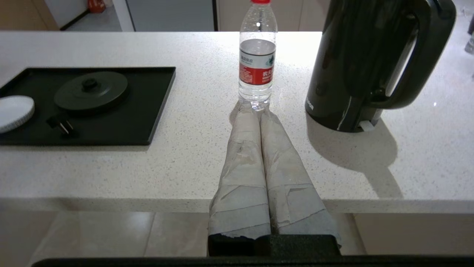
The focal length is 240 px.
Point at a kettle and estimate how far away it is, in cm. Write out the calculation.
Pixel: (366, 63)
Edge pixels: (319, 46), (430, 74)
Size in pixels = √((430 - 319)² + (74 - 46)²) = 114 px
Physical size ≈ 15.3 cm
Depth = focal length × physical size / size in pixels = 240 × 15.3 / 114 = 32.2 cm
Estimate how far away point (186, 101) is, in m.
0.48
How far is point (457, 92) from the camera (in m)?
0.50
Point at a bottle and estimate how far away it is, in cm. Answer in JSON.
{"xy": [256, 59], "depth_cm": 38.4}
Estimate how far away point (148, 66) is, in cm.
57.3
